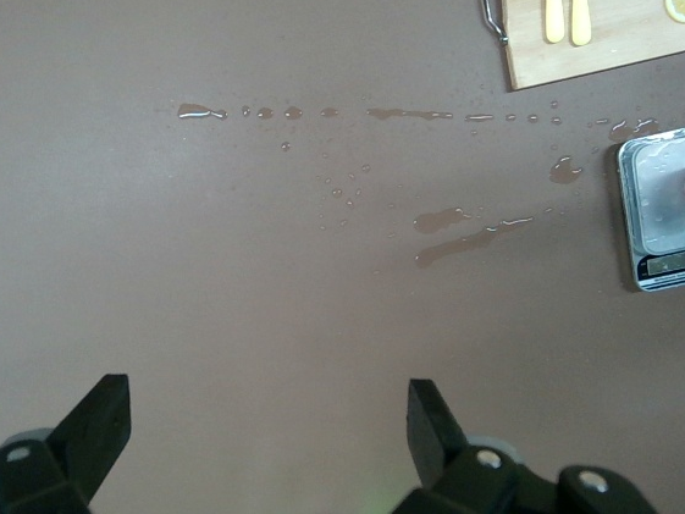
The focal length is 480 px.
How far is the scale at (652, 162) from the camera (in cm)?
63.2
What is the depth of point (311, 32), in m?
0.604
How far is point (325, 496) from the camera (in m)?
0.691
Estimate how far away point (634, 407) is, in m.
0.665
